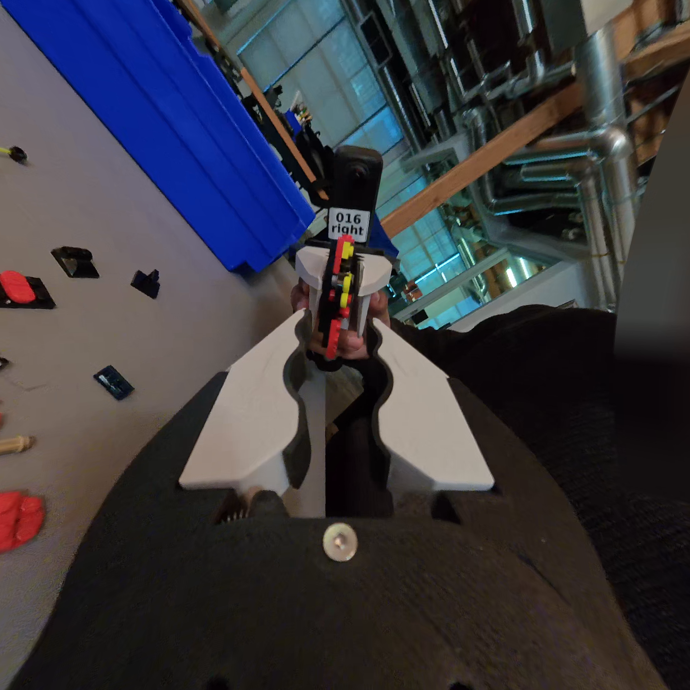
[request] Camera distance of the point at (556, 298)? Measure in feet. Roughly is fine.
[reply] 9 feet or so.
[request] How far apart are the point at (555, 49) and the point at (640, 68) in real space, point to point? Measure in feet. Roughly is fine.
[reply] Straight line: 2 feet.
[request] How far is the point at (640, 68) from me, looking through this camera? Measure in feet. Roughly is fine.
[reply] I'd estimate 7 feet.
